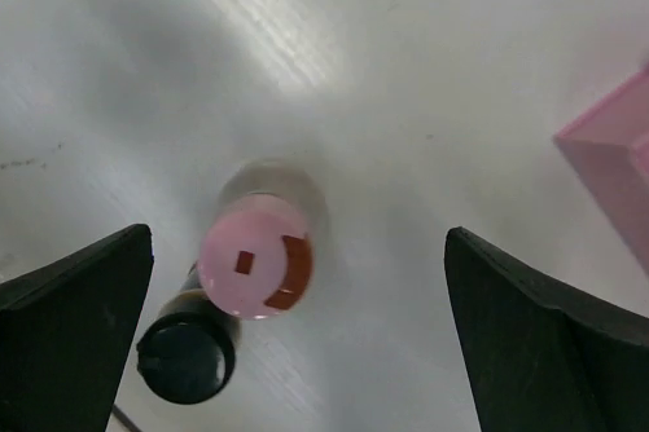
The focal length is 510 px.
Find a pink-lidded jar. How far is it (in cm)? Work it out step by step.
Location: (257, 247)
Opposite edges: (214, 223), (313, 256)
Apparent span = sqrt((313 - 214)^2 + (256 - 223)^2) = 104 px
Real span ≈ 4.2 cm
Distance from the camera = focal length * real span / apparent span = 510 * 4.2 / 104 = 20.6 cm
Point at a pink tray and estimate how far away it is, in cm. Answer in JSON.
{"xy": [634, 153], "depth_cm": 23.5}
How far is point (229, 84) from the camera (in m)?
0.298
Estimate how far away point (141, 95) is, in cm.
29.7
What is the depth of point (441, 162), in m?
0.307
